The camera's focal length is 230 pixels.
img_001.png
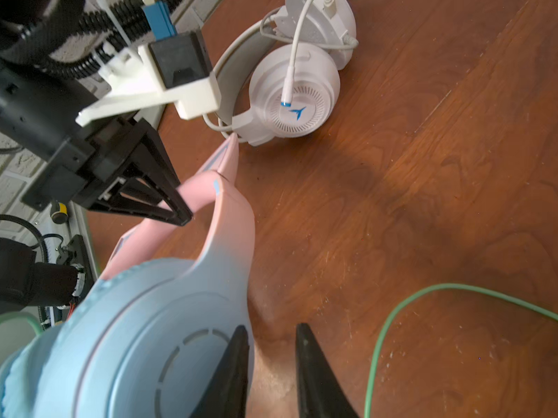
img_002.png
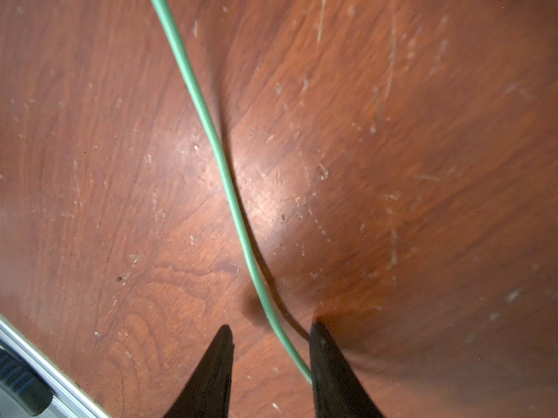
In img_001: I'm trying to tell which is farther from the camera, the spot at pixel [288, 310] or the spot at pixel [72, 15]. the spot at pixel [288, 310]
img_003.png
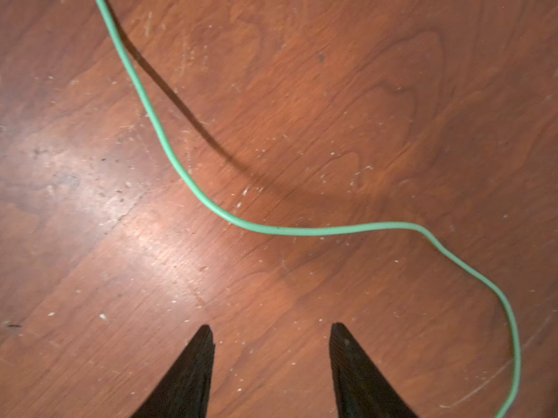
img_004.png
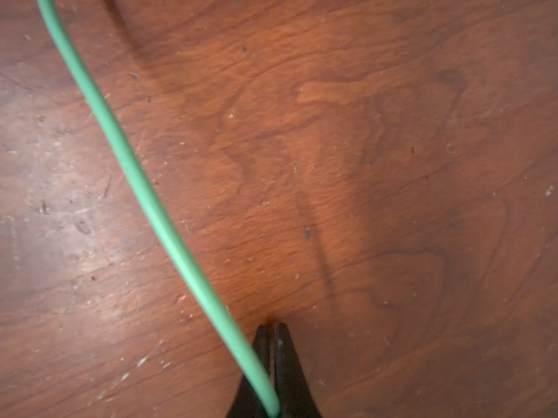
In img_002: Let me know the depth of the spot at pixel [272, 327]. 104 mm
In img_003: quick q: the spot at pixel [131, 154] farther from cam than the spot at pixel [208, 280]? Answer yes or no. no
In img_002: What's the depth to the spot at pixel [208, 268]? 102 mm
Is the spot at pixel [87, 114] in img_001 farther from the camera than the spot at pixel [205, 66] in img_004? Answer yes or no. yes
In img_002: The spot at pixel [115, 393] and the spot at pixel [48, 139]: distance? 176 mm
